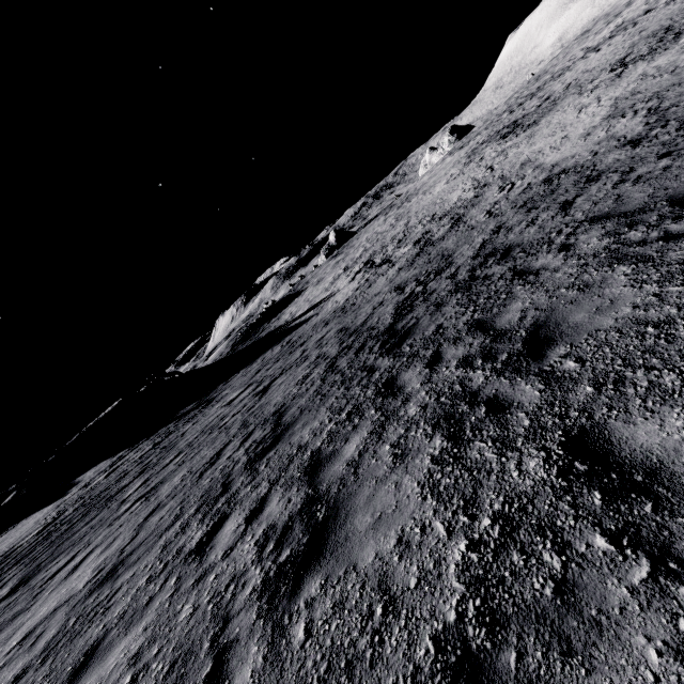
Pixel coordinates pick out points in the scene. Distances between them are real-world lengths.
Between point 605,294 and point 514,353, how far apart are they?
157cm

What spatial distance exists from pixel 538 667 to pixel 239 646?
290cm

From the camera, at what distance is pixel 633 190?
793 centimetres

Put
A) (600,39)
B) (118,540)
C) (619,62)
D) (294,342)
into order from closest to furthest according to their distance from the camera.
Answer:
(118,540)
(294,342)
(619,62)
(600,39)

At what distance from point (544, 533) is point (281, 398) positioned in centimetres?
915

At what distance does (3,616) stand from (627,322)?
48.3ft

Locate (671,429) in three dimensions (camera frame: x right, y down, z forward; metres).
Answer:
(2.69, 0.71, 2.79)

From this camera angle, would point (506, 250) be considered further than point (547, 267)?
Yes

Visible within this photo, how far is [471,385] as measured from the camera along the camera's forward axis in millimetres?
5125

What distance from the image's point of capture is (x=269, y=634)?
3410 mm

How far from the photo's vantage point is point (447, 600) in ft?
8.82

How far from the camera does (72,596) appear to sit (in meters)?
7.20

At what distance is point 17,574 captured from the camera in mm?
11406

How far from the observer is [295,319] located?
3581 centimetres

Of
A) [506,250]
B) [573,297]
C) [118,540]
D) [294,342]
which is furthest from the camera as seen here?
[294,342]

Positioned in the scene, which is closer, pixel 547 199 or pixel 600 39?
pixel 547 199

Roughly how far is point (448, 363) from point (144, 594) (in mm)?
6328

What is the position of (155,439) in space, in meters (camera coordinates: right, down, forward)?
(-10.88, 5.71, 19.95)

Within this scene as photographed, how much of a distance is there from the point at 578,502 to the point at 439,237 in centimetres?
1907

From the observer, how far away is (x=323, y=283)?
160 ft

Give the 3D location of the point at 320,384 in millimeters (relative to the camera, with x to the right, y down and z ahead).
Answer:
(-634, 1222, 9898)

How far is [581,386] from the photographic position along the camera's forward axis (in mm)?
3787

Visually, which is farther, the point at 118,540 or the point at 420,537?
the point at 118,540
